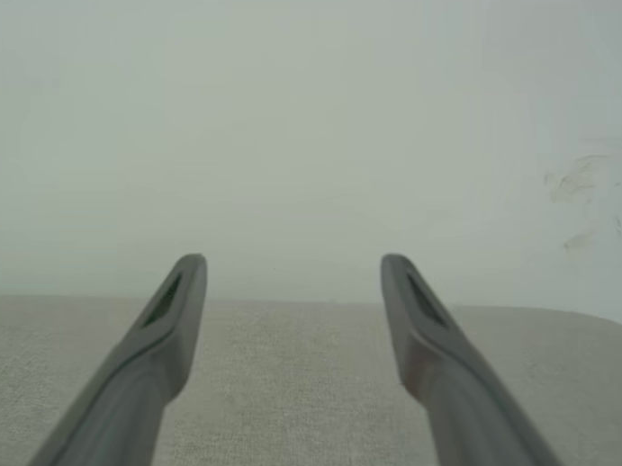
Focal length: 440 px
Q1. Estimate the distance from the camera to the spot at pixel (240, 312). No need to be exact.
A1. 48cm

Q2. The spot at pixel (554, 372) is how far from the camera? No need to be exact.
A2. 39cm

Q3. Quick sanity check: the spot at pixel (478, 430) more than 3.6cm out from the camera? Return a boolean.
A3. true

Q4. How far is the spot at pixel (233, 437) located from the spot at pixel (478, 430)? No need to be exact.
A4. 27cm

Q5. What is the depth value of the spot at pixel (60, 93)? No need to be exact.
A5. 62cm

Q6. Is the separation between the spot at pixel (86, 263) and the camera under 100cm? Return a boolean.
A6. true

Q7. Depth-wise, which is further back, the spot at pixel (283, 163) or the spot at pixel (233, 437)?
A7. the spot at pixel (283, 163)

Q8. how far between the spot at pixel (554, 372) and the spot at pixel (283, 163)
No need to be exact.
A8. 41cm

